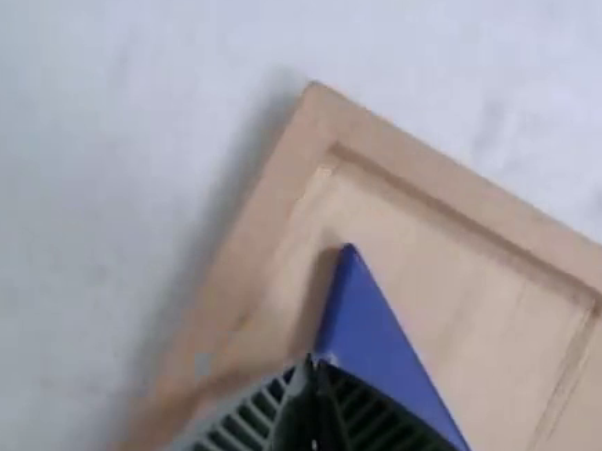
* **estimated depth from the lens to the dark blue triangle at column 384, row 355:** 0.127 m
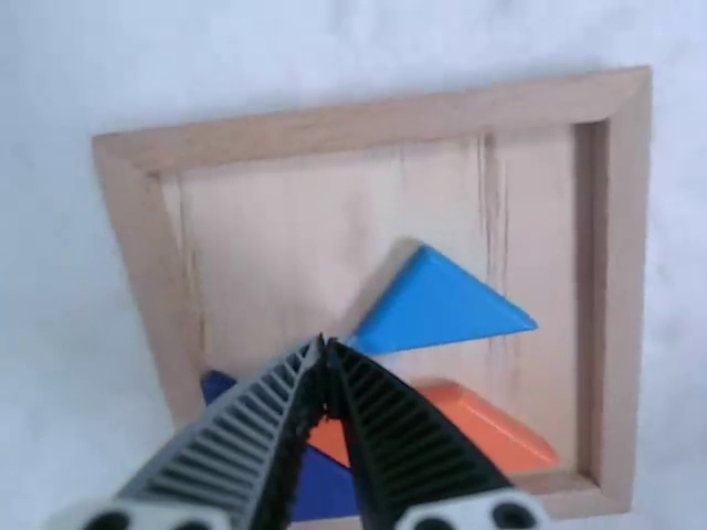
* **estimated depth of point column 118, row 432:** 0.135 m
